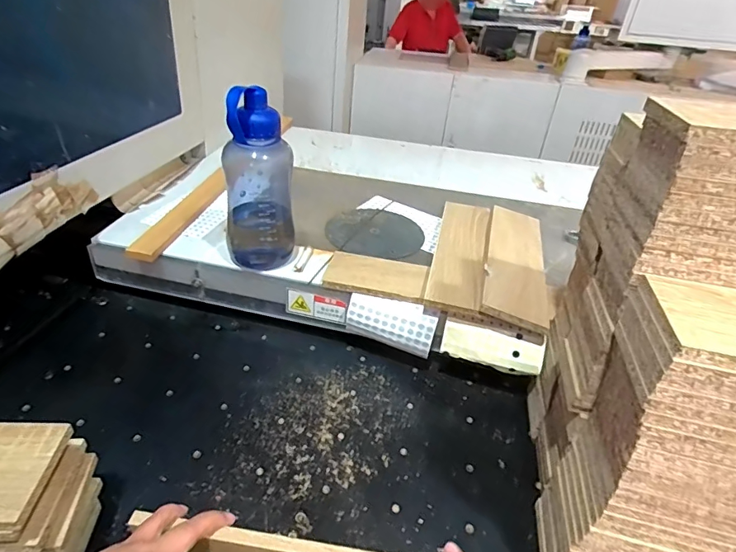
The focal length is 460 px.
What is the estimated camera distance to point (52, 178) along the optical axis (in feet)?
2.23

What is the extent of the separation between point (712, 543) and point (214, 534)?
1.391ft

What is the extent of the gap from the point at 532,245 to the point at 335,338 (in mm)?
372

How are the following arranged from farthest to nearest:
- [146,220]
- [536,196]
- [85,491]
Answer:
[536,196], [146,220], [85,491]

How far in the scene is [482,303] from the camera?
0.64 metres

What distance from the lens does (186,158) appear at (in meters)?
1.07

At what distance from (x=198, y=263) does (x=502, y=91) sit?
2.01m

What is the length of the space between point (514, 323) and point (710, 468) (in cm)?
27.6

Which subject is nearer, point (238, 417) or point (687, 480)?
point (687, 480)

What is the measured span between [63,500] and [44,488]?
3.3 centimetres

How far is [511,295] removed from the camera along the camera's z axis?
25.98 inches

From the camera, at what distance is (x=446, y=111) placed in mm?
2349

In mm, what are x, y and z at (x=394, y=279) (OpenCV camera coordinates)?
(40, 5, 717)

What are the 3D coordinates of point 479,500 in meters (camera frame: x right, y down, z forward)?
(0.130, 0.263, 0.559)

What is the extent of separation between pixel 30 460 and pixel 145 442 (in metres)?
0.20

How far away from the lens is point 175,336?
0.74 meters

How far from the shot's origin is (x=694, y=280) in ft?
1.31

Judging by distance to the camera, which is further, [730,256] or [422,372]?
[422,372]

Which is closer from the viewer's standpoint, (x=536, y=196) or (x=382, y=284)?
(x=382, y=284)

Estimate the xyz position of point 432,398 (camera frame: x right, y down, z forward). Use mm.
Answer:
(92, 178, 682)

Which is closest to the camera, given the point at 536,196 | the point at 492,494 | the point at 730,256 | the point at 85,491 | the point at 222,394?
the point at 730,256

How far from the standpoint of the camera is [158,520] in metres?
0.40

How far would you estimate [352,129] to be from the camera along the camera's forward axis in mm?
2473
